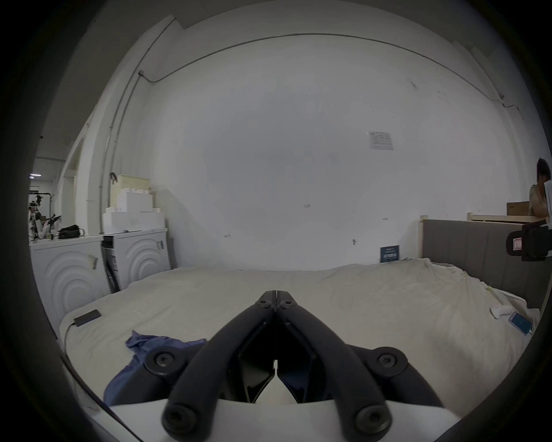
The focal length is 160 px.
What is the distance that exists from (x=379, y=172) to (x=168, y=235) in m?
1.99

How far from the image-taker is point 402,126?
1005 millimetres

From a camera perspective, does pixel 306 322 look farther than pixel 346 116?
No

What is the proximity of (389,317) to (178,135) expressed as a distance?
2.13m

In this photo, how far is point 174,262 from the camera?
1402 mm

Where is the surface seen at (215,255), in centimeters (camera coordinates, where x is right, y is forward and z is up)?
(-52.2, 131.4, -29.0)

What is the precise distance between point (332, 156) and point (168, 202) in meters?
1.57

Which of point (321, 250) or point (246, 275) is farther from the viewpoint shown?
point (321, 250)

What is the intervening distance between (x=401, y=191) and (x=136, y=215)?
2.12m

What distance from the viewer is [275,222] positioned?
122.0 centimetres

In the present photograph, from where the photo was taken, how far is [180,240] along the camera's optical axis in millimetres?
1382

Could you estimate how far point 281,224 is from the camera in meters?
1.21

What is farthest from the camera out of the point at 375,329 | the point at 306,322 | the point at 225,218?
the point at 225,218

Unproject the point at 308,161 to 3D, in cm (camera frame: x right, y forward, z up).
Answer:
(24.1, 116.6, 45.1)

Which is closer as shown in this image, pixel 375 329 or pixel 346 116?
pixel 375 329

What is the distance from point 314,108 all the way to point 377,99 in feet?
2.10

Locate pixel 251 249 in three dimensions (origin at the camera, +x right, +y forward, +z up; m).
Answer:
(-0.195, 1.257, -0.223)

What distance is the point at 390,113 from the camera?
1.02 meters

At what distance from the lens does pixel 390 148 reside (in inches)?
41.08

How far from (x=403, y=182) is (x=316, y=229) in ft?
2.74

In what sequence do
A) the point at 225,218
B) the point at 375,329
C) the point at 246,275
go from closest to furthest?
the point at 375,329
the point at 246,275
the point at 225,218

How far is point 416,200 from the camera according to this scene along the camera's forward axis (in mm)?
1018

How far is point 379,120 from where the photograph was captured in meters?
1.04
